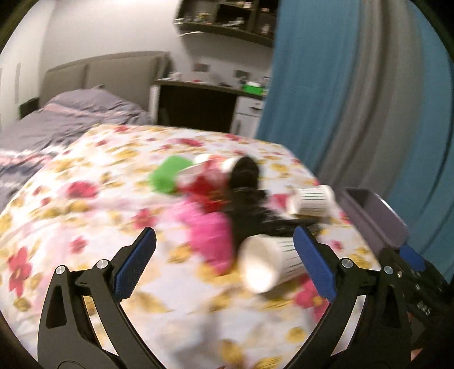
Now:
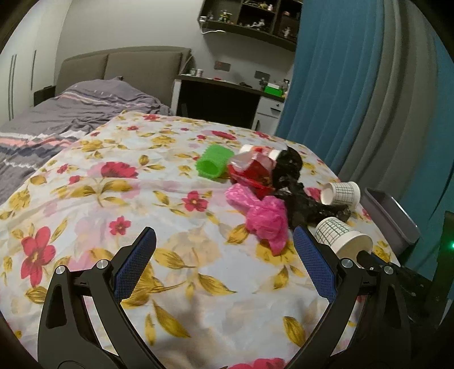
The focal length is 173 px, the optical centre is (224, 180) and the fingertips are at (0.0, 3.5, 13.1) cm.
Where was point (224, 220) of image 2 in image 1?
[169, 238]
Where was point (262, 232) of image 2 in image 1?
[204, 251]
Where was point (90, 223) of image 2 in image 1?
[56, 242]
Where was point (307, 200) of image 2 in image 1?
[260, 215]
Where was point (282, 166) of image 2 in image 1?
[238, 176]
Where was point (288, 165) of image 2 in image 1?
[243, 175]
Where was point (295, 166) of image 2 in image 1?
[251, 175]
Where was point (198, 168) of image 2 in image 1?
[153, 183]
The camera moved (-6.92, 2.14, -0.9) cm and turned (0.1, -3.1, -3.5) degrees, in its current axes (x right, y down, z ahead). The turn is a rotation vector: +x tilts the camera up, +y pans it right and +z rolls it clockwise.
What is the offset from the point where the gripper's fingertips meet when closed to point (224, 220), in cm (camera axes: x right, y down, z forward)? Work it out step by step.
Match in image 1: (169, 238)
Lens distortion: too large to triangulate
Depth by eye ≈ 23.9 cm
Right of the camera = (x - centre x) * depth / focal length = (224 - 224) * 23.9 / 173 = 0.0 cm
Down from the camera = (y - centre y) * depth / focal length = (220 - 180) * 23.9 / 173 = 5.5 cm
From the fingertips = (right, down, depth) - fingertips = (0.0, 5.5, 23.9) - (0.0, 3.5, 13.1) = (0.0, 2.0, 10.8) cm
Would closing now pinch that exact spot? no
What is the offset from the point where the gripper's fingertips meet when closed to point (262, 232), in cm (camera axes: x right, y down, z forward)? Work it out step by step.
Match in image 1: (204, 251)
Lens distortion: too large to triangulate
Depth by eye ≈ 20.4 cm
Right of the camera ≈ 4.7 cm
Down from the camera ≈ 6.4 cm
From the fingertips = (right, down, depth) - fingertips = (4.7, 6.4, 20.4) - (0.0, 3.5, 13.1) = (4.7, 2.9, 7.3) cm
Would closing now pinch that exact spot? no
